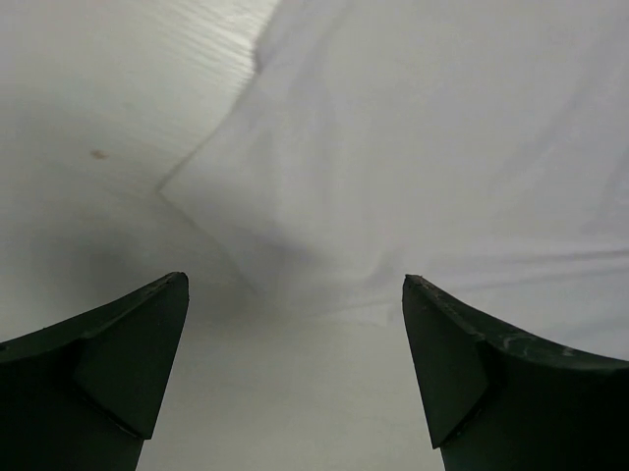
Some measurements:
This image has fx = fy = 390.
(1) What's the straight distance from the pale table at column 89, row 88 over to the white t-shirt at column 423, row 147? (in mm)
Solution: 189 mm
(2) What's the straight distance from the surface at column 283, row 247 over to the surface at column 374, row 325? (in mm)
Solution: 92 mm
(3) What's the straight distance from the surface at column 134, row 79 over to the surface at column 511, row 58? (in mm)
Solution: 223 mm
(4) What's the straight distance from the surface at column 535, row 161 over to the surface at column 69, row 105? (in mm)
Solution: 288 mm
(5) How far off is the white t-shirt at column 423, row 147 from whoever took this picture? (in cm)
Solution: 24 cm
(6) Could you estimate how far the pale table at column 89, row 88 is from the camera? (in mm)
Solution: 188 mm
